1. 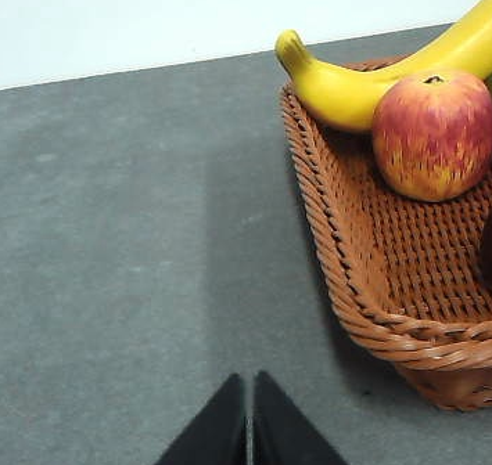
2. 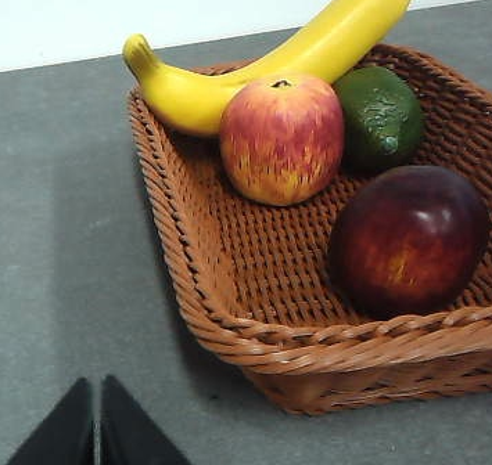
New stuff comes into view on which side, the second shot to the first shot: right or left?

left

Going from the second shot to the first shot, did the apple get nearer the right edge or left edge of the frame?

right edge

